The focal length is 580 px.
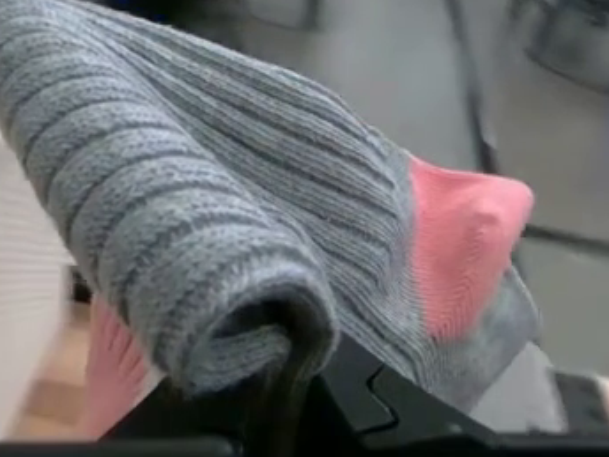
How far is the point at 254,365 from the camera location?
0.073 meters

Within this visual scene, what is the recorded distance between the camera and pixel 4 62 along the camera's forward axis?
8.7cm

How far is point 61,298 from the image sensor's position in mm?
381

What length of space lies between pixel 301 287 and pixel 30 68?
55 mm

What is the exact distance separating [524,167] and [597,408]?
203.2 centimetres

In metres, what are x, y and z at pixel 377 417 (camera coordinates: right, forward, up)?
(0.008, 0.063, -0.020)

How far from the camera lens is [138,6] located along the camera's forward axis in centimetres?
263.8

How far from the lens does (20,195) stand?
257 millimetres

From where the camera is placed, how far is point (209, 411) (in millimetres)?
62

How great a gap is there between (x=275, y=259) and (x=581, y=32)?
12.039ft

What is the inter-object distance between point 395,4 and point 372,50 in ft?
2.175

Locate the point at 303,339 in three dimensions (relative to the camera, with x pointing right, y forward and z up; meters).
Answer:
(0.000, 0.077, -0.015)

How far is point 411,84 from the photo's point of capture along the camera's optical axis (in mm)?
2675

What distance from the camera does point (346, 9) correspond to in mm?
3201

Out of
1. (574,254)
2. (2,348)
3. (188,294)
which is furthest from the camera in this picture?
(574,254)

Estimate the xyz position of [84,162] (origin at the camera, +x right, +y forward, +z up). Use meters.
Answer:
(-0.031, 0.077, 0.009)

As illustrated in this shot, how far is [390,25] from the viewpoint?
3.136 metres

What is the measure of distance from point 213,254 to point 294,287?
1.1 centimetres

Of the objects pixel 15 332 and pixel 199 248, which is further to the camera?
pixel 15 332

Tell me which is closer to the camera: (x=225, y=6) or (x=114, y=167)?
(x=114, y=167)

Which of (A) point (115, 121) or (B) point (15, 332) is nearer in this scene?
(A) point (115, 121)

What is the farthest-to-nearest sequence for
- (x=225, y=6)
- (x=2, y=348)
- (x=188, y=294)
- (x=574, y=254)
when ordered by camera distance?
(x=225, y=6), (x=574, y=254), (x=2, y=348), (x=188, y=294)

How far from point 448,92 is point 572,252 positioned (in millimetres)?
997
